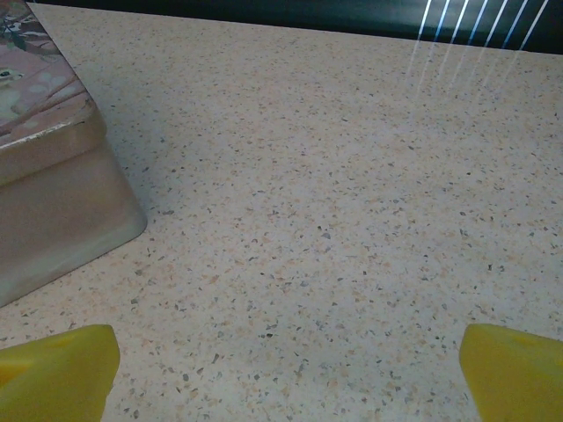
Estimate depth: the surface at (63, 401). Its depth is about 7.4 centimeters.
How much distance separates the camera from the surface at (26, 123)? Around 14.0 centimeters.
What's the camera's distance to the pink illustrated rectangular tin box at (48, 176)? Approximately 14.9 centimeters.
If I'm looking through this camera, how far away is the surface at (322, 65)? The camera is 33.7 centimeters from the surface at (322, 65).
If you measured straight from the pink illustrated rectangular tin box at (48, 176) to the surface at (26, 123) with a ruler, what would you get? Somewhere around 2.3 centimeters.
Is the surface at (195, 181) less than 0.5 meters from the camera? yes
